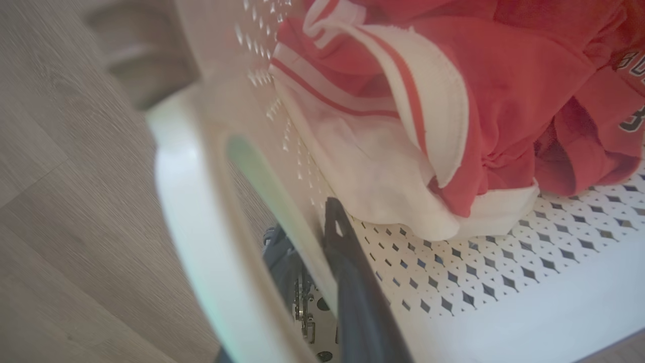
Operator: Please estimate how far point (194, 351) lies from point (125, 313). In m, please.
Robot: about 0.168 m
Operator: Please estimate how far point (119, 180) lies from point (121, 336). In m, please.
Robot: about 0.366 m
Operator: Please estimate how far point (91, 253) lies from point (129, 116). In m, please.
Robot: about 0.265 m
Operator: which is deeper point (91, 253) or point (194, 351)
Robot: point (194, 351)
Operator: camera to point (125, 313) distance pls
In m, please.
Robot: about 0.471 m
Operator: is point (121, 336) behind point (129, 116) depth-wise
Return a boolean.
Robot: true
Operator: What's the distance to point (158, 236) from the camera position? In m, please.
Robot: about 0.414 m
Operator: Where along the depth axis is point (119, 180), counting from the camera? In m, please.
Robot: about 0.375 m
